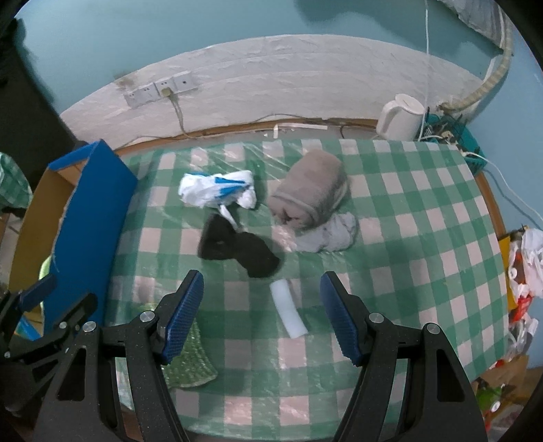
- From where this photo was taken, how far away is the point at <186, 392>? Give it in centimetres. Number only.
= 17.2
- please estimate depth for the point at <314, 229>
Give it in centimetres. Number only.
= 26.7
- What's the camera depth reading for the point at <416, 192>? Give it in centimetres. Number only.
= 27.7
- From the camera, how far is the point at <258, 189>? Give it in centimetres. Number only.
= 29.6
- The point at <248, 385> nearer to the lens than the point at <442, 207>?
= Yes
- How far does the point at <328, 368> lie from the point of view of this shot? Give it in centimetres. Number only.
= 18.7
